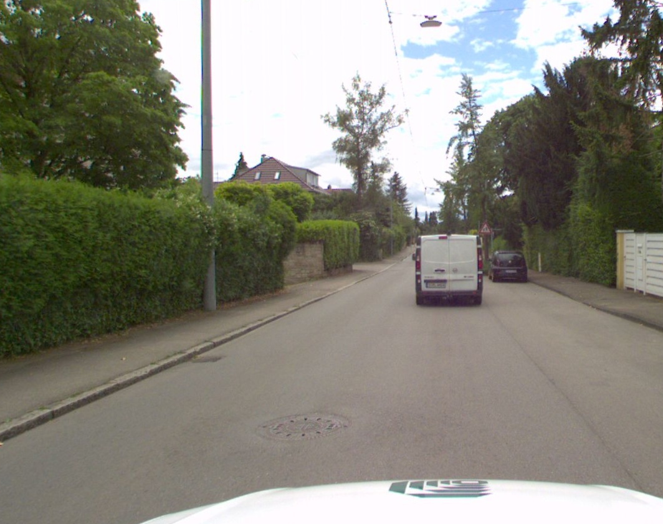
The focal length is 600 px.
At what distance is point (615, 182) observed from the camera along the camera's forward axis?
1936cm

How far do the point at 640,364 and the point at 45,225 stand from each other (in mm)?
8221

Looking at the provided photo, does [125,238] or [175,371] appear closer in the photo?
[175,371]

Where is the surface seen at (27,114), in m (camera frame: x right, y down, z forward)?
(-7.78, -3.86, 17.41)

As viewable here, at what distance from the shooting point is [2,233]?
8260mm

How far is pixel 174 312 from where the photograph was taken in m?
14.1

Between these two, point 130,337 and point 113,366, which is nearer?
point 113,366

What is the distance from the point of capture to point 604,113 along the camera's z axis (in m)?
18.8

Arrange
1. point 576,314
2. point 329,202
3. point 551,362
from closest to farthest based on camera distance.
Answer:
1. point 551,362
2. point 576,314
3. point 329,202

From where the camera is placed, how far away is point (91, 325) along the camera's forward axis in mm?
10871

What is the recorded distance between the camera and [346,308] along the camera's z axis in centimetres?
1607

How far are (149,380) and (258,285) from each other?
11.7 metres

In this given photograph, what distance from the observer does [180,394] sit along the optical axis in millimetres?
7171

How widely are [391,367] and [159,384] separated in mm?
2880

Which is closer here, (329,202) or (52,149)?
(52,149)

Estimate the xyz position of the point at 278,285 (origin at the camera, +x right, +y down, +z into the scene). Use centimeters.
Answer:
(-168, 79, 2180)

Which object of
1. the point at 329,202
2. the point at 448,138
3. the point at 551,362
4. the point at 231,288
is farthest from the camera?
the point at 329,202

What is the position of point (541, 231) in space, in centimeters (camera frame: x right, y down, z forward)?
(1212, -173, 3301)

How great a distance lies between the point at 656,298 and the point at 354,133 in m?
43.1

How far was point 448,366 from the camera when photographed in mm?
7764

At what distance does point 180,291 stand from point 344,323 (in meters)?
3.82

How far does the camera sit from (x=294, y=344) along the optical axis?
10312 millimetres

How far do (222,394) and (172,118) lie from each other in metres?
13.5
